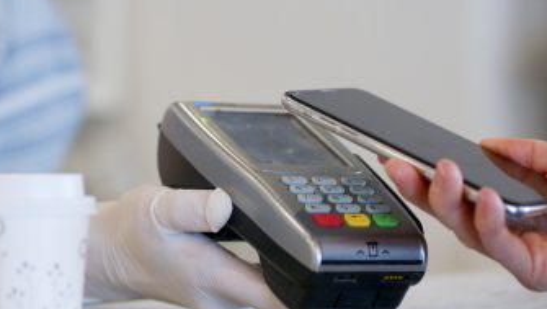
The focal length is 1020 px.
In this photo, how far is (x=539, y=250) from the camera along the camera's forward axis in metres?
0.65

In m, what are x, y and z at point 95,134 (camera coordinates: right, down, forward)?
(-0.39, -0.04, 2.25)

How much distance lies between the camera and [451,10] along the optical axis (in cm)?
243

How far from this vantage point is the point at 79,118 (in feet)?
6.60

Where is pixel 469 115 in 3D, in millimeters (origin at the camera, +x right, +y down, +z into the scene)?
(462, -93, 2433)

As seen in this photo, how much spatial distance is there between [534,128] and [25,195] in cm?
227

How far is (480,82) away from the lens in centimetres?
246

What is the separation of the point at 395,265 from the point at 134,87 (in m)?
1.83

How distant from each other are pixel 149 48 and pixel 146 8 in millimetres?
90

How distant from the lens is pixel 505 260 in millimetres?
640

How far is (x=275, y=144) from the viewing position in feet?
2.18

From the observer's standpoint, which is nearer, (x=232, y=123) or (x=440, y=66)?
(x=232, y=123)

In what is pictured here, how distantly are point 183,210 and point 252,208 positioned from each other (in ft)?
0.20

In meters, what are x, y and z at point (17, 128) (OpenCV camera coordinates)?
(-0.40, -0.04, 1.58)

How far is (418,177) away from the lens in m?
0.62

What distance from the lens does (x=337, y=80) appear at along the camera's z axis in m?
2.44

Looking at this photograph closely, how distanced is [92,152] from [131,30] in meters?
0.30

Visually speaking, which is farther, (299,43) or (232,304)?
(299,43)

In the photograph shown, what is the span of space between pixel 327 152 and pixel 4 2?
1.05 meters

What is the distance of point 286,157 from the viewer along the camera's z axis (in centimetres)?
65

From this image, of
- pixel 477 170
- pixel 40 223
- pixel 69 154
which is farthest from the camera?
pixel 69 154

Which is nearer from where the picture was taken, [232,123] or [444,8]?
[232,123]

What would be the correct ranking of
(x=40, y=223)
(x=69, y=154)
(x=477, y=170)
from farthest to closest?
(x=69, y=154) > (x=477, y=170) > (x=40, y=223)
